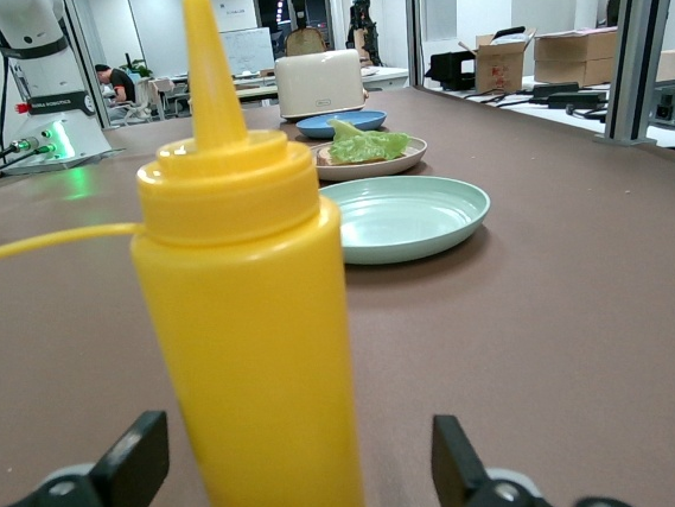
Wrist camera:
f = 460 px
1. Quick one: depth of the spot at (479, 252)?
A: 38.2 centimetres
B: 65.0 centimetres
A
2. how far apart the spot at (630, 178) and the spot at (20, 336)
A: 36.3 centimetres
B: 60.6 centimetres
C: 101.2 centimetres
B
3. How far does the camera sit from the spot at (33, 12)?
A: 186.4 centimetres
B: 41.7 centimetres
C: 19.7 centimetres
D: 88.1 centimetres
D
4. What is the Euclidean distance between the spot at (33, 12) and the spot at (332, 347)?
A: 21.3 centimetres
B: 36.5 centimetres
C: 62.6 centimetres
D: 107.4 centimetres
D
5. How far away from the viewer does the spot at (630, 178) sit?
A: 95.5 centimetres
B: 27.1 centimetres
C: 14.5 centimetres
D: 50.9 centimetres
D
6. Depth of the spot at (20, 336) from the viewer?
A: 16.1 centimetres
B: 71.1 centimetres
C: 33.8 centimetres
C
